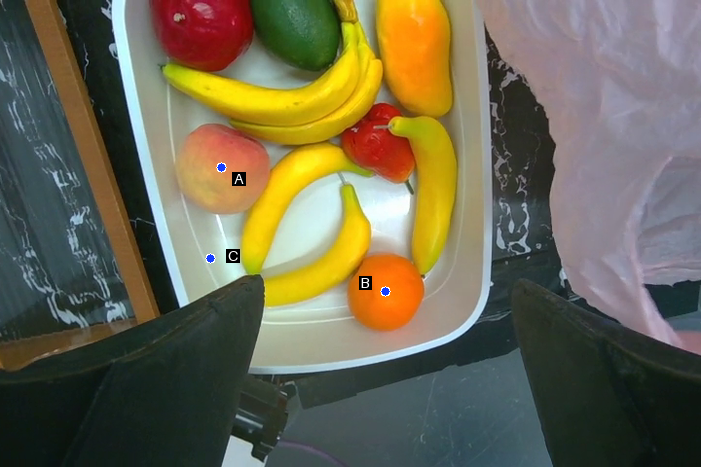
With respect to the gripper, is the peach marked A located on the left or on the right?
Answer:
left
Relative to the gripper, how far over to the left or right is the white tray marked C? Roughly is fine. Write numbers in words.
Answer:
left seventeen centimetres
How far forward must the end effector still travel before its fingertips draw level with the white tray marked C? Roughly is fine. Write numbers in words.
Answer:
sixteen centimetres
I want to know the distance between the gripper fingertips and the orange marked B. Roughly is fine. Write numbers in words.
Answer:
twenty-four centimetres
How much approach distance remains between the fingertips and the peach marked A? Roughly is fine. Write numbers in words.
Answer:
seventeen centimetres
